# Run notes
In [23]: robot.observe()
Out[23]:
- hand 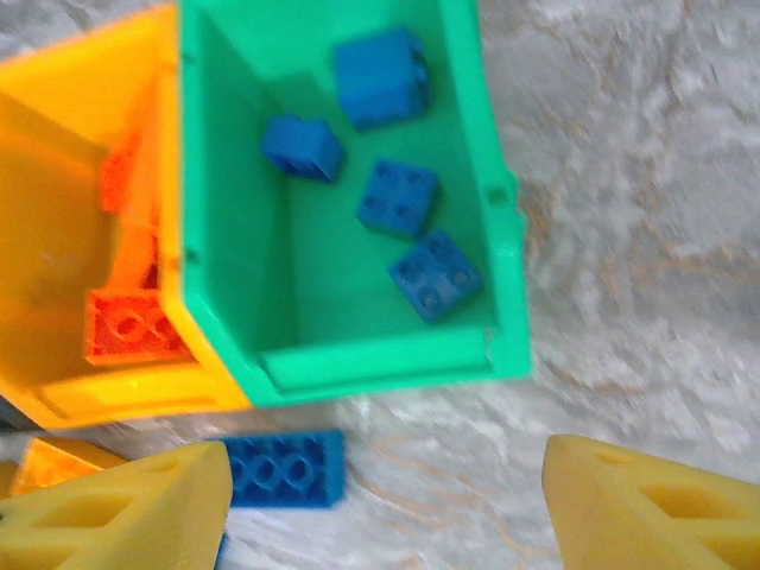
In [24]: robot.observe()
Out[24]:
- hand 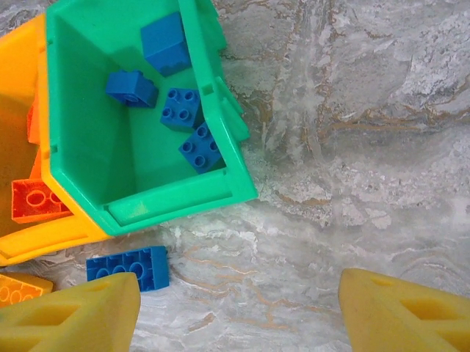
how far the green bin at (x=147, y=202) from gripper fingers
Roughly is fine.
12 centimetres.
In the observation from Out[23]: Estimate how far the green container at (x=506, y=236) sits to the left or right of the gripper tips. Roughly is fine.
Right: 4 centimetres.
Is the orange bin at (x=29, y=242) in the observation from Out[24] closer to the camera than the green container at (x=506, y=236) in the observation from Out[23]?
No.
